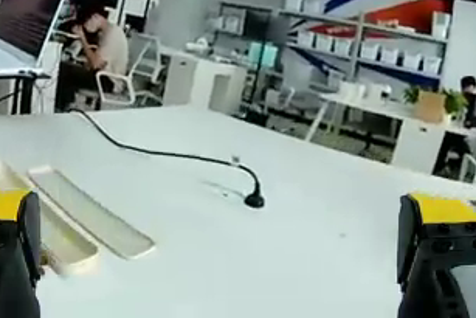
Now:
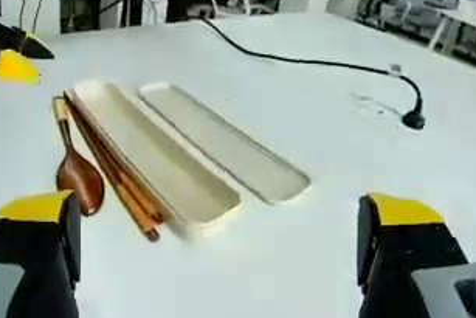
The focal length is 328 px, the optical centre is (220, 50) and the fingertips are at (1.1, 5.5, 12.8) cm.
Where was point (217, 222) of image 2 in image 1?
[82, 264]
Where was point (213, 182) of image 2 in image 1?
[80, 239]
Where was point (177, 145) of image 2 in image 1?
[56, 213]
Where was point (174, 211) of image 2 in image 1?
[54, 256]
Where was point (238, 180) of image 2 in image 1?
[98, 240]
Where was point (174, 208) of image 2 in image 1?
[54, 254]
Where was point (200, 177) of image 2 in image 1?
[72, 236]
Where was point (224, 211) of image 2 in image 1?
[85, 257]
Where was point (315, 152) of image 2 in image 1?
[161, 223]
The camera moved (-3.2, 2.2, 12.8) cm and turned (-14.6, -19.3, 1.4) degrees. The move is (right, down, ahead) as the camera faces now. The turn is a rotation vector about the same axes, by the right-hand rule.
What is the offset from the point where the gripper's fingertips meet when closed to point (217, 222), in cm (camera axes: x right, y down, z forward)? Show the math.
Same point in image 1: (82, 264)
Lens distortion: too large to triangulate
Depth ≈ 21.0 cm
Right of the camera ≈ -0.2 cm
Down from the camera ≈ 12.3 cm
Offset = (right, down, depth) - fingertips = (-0.2, 12.3, 21.0) - (1.1, 5.5, 12.8) = (-1.3, 6.8, 8.2) cm
If I closed now, would that point be between the fingertips? no
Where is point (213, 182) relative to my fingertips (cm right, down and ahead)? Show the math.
Same point in image 1: (80, 239)
Lens distortion: too large to triangulate
Depth ≈ 25.6 cm
Right of the camera ≈ -0.6 cm
Down from the camera ≈ 10.9 cm
Offset = (right, down, depth) - fingertips = (-0.6, 10.9, 25.6) - (1.1, 5.5, 12.8) = (-1.7, 5.4, 12.8) cm
If I closed now, would that point be between the fingertips? no
